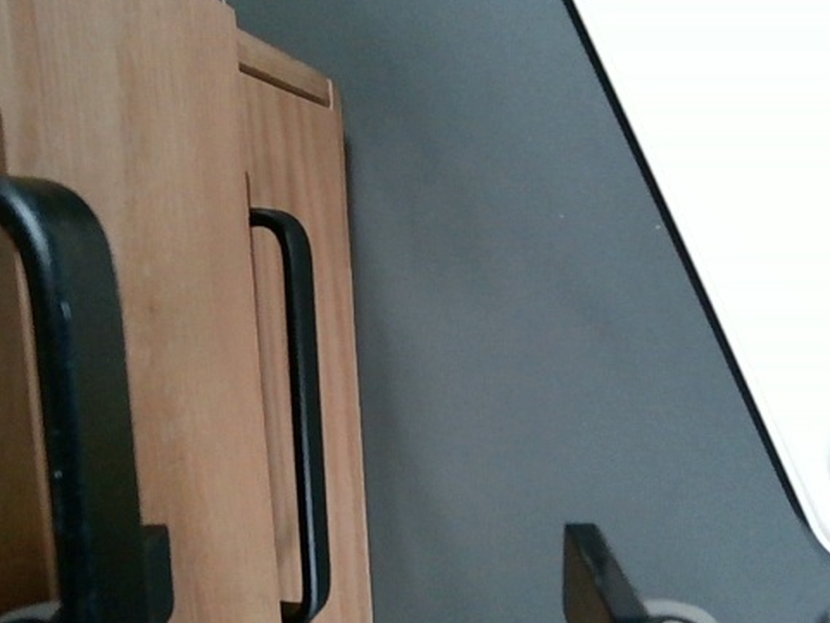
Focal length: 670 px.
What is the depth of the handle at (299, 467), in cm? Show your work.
True size ≈ 16.3 cm
Opposite edges: (279, 211), (311, 620)
Apparent size = √((311 - 279)² + (620 - 211)²) = 410 px
Depth = focal length · true size / apparent size = 670 · 16.3 / 410 = 26.6 cm
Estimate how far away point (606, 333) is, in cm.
34.5
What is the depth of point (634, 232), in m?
0.336
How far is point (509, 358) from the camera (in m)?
0.364
